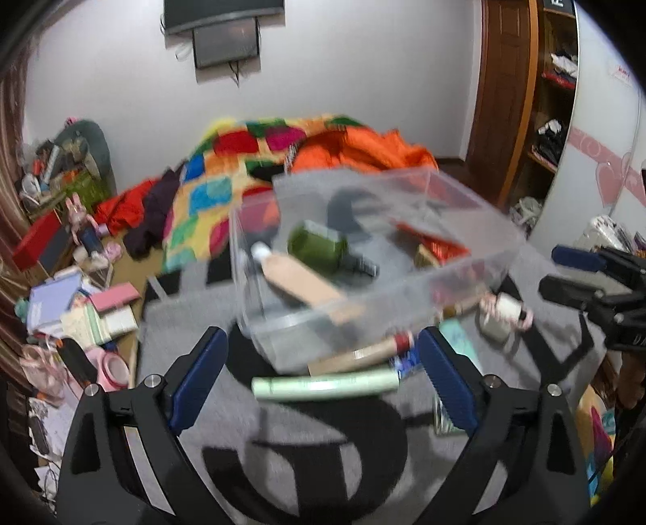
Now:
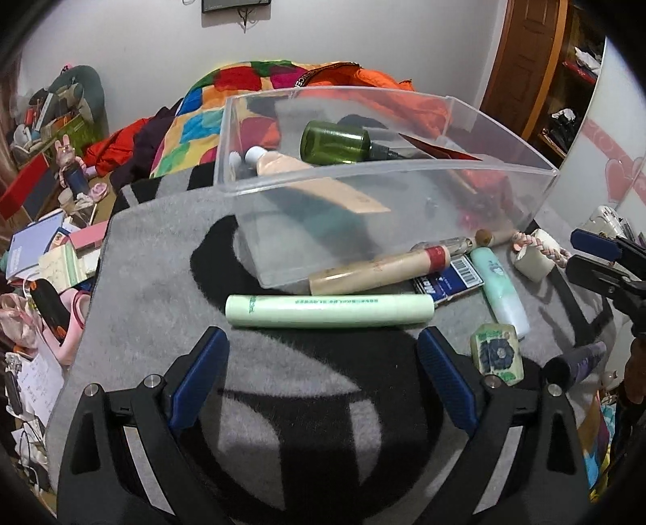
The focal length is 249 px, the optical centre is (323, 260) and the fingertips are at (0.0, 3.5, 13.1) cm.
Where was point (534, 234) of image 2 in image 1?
[497, 300]
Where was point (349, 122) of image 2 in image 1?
[340, 199]
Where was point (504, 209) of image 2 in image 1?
[476, 273]
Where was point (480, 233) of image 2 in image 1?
[445, 310]
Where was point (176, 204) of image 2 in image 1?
[200, 300]
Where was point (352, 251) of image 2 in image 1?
[339, 337]
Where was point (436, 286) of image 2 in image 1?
[403, 362]
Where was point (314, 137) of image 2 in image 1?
[306, 241]
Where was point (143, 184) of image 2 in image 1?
[167, 277]
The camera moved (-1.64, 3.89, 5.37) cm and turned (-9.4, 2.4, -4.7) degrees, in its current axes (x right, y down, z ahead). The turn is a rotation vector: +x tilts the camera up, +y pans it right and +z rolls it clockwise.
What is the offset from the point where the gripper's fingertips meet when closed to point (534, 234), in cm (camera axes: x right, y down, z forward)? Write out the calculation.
Same point in image 1: (497, 300)
Lens distortion: too large to triangulate
Estimated depth ≈ 14.3 cm
Right of the camera ≈ 16.7 cm
Down from the camera ≈ -2.1 cm
From the fingertips = (right, down, depth) - fingertips = (16.7, -2.1, 14.3) - (0.0, 3.5, 13.1) = (16.7, -5.6, 1.2) cm
Between the fingers? no
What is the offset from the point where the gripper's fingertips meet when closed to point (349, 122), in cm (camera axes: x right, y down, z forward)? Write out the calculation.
Same point in image 1: (340, 199)
Lens distortion: too large to triangulate
Estimated depth ≈ 22.4 cm
Right of the camera ≈ 2.7 cm
Down from the camera ≈ -14.1 cm
From the fingertips = (right, down, depth) - fingertips = (2.7, -14.1, 22.4) - (0.0, 3.5, 13.1) = (2.7, -17.6, 9.3) cm
Between the fingers? no
